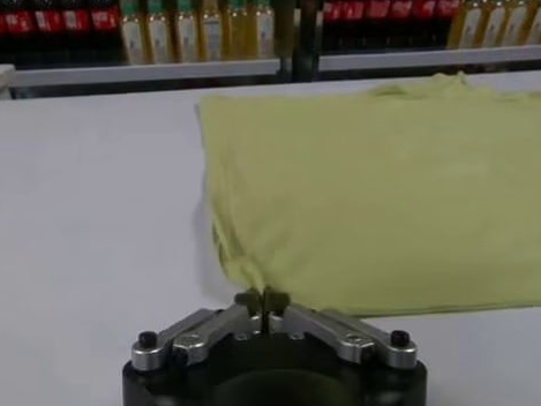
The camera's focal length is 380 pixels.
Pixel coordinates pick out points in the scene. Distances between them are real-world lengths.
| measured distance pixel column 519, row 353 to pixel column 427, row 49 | 117 cm. |
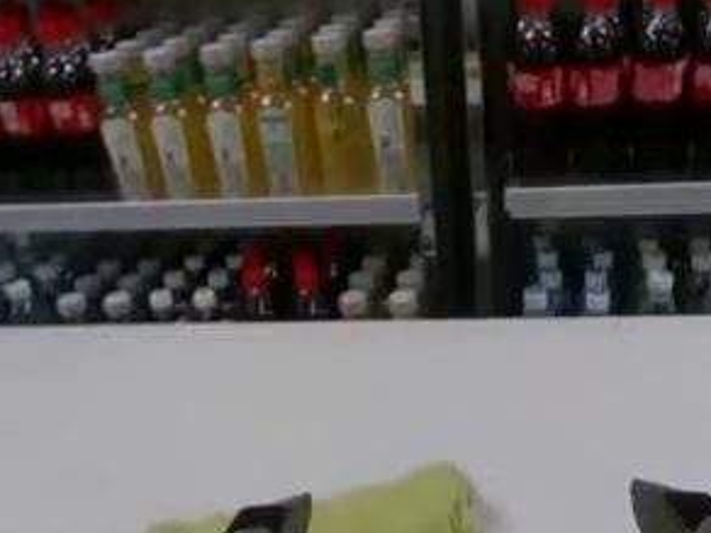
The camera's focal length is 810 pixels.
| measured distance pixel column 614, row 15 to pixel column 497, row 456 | 71 cm. |
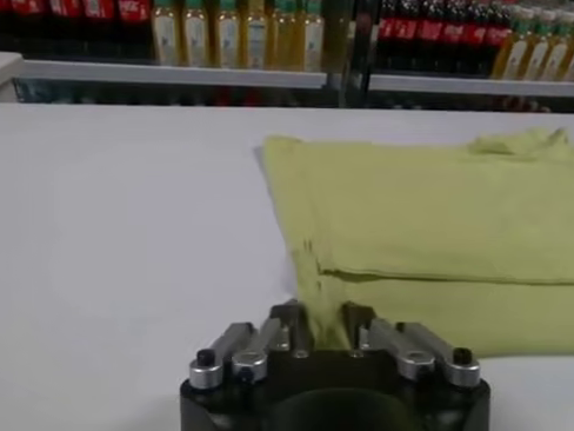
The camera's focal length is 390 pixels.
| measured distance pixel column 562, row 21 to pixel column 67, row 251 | 141 cm. |
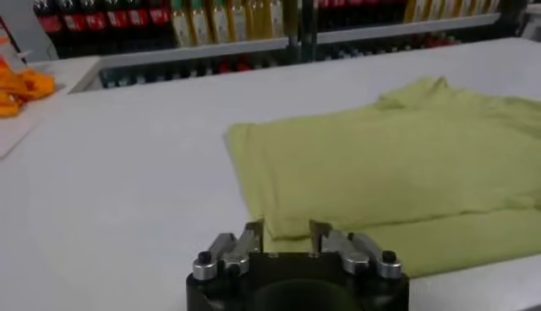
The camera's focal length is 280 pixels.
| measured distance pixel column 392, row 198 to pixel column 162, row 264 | 26 cm. |
